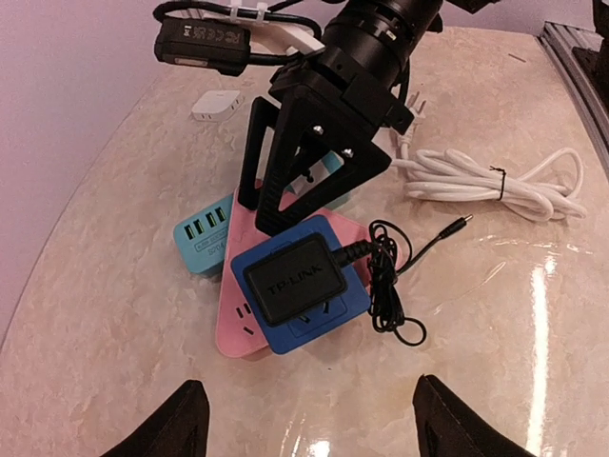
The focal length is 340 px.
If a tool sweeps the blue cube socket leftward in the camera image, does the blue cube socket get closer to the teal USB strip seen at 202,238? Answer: yes
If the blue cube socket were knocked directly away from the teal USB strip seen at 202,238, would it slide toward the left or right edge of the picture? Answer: right
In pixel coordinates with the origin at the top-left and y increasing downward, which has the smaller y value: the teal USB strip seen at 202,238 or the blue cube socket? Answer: the teal USB strip
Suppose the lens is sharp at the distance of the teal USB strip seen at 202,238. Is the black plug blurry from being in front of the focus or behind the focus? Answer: in front of the focus
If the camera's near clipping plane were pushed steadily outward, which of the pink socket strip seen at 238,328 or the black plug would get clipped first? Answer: the black plug
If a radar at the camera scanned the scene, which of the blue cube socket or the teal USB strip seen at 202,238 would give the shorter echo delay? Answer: the blue cube socket
